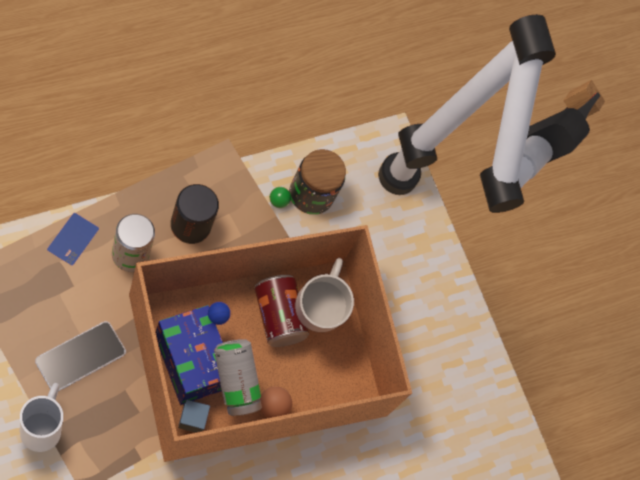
please estimate depth for the mug at pixel (325, 301)
Options: 343 cm | 241 cm | 119 cm | 169 cm
241 cm
From the card at pixel (73, 239), how far is point (277, 222)?
Options: 81 cm | 37 cm | 17 cm
37 cm
distance camera the ball at pixel (275, 402)
Options: 236 cm | 161 cm | 110 cm
236 cm
Tell me how far into the scene the card at pixel (73, 239) sits, measured from the camera.
Options: 245 cm | 146 cm
245 cm
The jar at pixel (317, 181) is how far from the camera?
Options: 140 cm | 245 cm
245 cm
Hey, which is nearer the camera, point (626, 192) or point (355, 361)?
Options: point (355, 361) | point (626, 192)
point (355, 361)
Between point (154, 385) and point (339, 123), which is nearer the lens?
Options: point (339, 123) | point (154, 385)
point (154, 385)
Quick one: depth of point (277, 222)?
Options: 1003 cm | 254 cm | 1995 cm | 504 cm
254 cm
